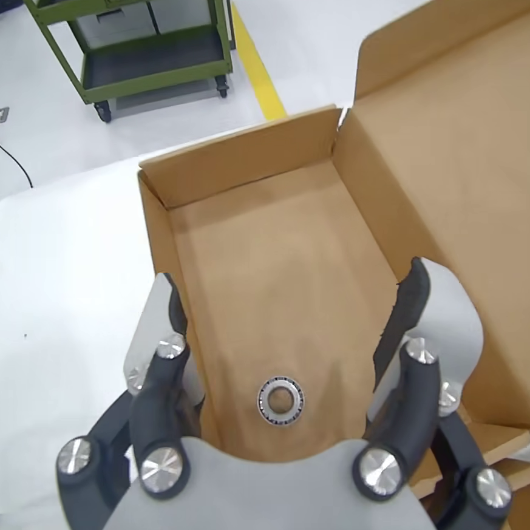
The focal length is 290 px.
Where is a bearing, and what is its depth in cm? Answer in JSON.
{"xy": [282, 399], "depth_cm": 24.1}
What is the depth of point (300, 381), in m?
0.247
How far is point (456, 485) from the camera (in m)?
0.069
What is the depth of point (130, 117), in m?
1.268
